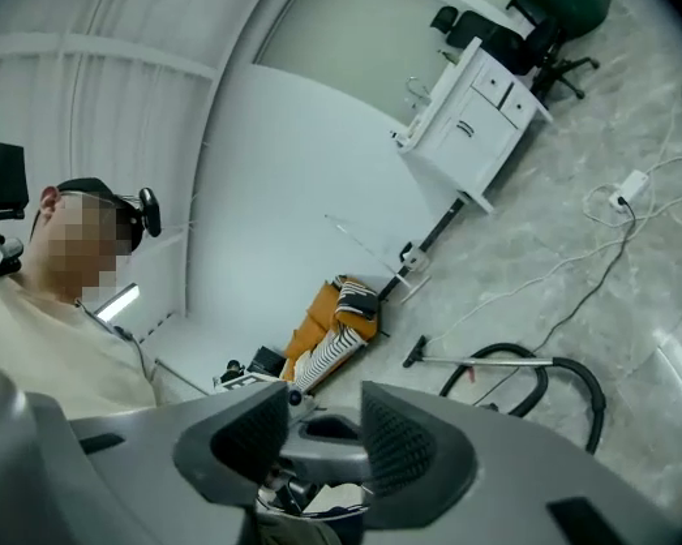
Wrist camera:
> Say which is more distant from the camera: the point at column 338, row 134 or the point at column 234, row 250.
a: the point at column 234, row 250
b: the point at column 338, row 134
a
> Compare the orange seat seen at column 317, row 314 with the point at column 423, row 191: which one is closer to the camera?
a: the orange seat seen at column 317, row 314
b: the point at column 423, row 191
b
> Could you estimate how far the point at column 352, row 241 is from the camera?
a: 3.4 ft
b: 6.9 ft
b
